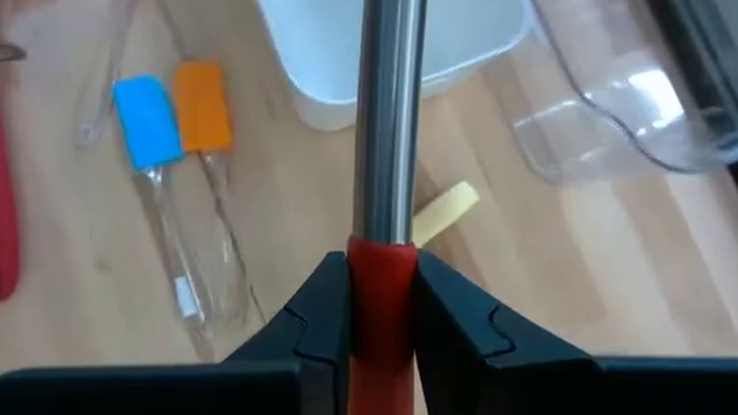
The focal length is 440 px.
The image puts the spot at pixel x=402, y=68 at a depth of 3.6 inches.
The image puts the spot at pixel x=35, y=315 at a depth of 9.9 inches.
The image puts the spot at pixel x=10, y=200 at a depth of 9.8 inches.
